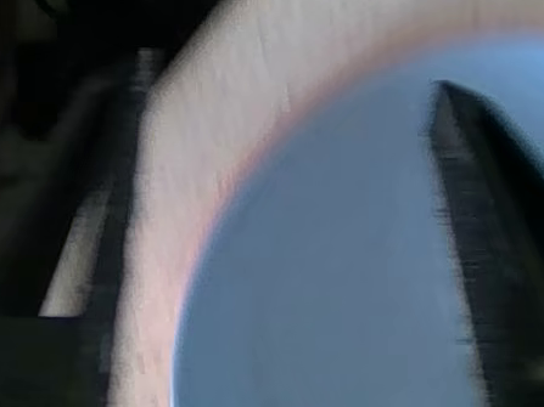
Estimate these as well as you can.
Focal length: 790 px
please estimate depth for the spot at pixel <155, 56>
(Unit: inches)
About 9.5 inches from the camera.
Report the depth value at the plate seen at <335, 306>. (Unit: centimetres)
28.1 centimetres.
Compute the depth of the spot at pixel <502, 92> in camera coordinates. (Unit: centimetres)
The spot at pixel <502, 92> sits about 27.7 centimetres away.
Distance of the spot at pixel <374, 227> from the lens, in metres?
Somewhere near 0.279 metres.
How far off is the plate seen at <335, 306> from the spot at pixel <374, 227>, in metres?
Around 0.030 metres, point to point.
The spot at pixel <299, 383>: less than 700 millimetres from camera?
Yes
